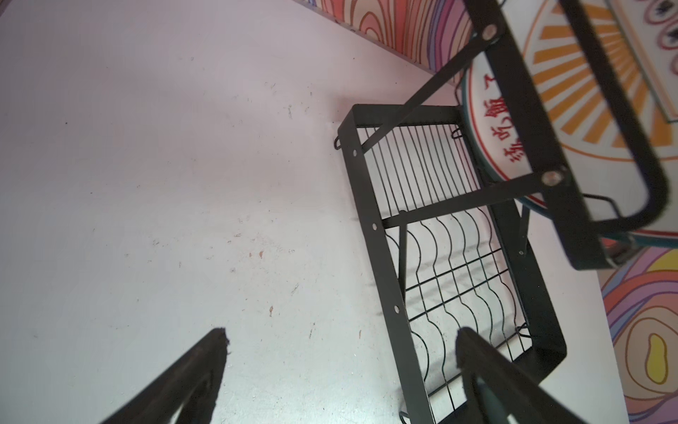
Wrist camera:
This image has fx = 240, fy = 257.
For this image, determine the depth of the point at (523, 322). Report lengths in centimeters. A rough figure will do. 42 centimeters
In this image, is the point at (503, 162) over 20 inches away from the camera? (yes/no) no
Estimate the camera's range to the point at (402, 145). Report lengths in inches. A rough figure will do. 17 inches
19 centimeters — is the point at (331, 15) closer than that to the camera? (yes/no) no
